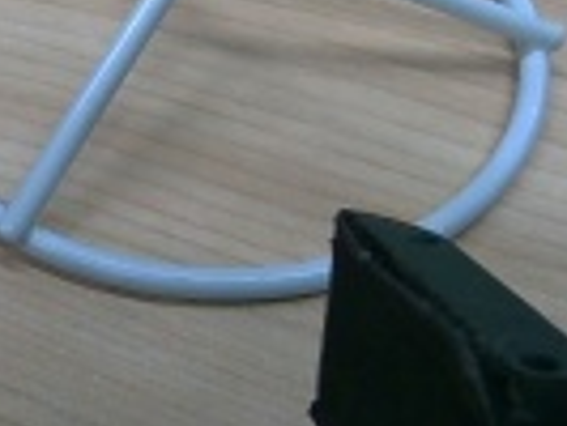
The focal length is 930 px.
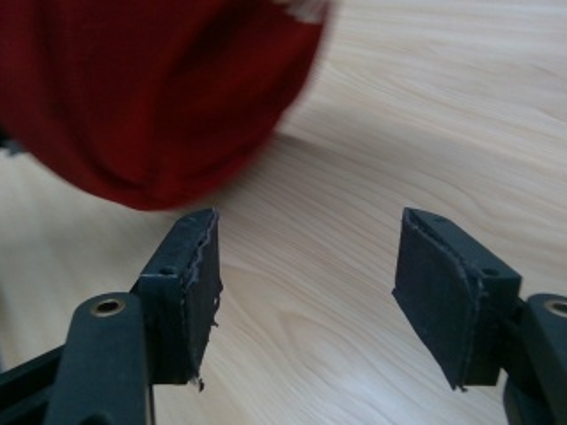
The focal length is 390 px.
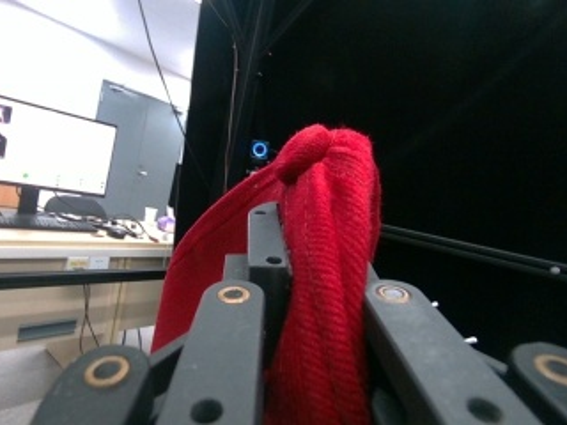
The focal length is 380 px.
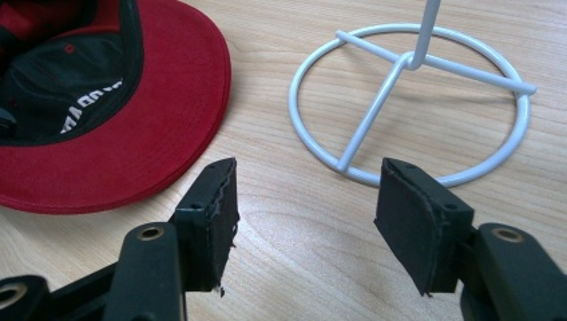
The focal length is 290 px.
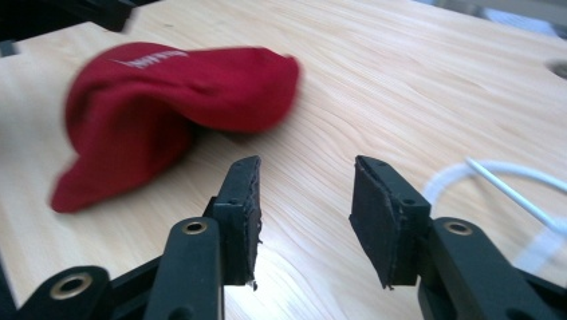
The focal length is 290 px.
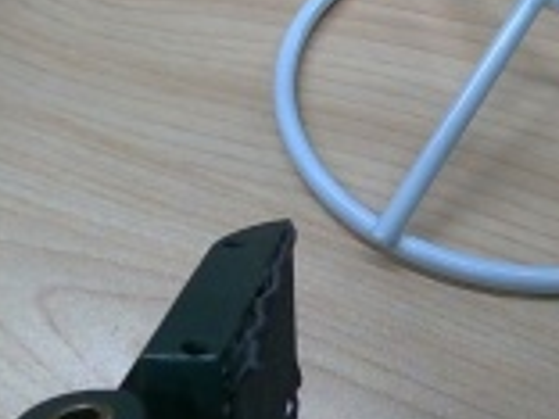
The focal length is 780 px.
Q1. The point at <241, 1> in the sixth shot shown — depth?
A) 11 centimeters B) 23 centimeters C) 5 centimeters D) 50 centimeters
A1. B

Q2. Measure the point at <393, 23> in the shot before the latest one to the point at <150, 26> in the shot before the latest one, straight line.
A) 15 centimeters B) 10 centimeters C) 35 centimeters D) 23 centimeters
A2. C

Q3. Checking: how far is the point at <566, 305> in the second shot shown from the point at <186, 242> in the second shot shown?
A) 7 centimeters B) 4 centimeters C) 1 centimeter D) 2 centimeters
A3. A

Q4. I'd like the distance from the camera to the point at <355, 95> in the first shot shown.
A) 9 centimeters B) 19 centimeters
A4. B

